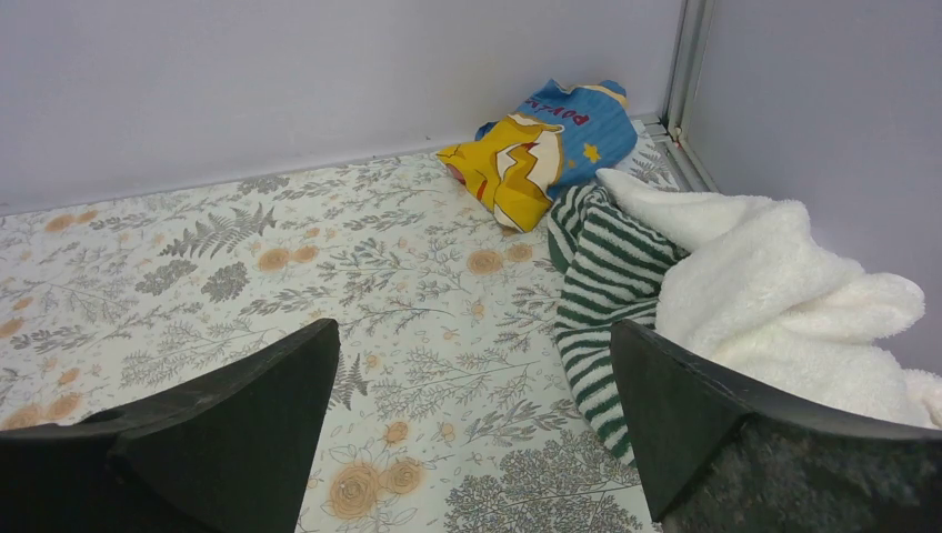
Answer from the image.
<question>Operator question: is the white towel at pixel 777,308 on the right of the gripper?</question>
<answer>Yep.</answer>
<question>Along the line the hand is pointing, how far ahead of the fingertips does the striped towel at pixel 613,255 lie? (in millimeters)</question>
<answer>The approach-axis offset between the TCP and the striped towel at pixel 613,255 is 215 millimeters.</answer>
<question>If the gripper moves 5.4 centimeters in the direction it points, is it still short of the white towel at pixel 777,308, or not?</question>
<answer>Yep.</answer>
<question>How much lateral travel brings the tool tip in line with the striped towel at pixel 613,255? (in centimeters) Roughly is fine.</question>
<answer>The left-right offset of the striped towel at pixel 613,255 with respect to the end effector is 13 centimeters right.</answer>
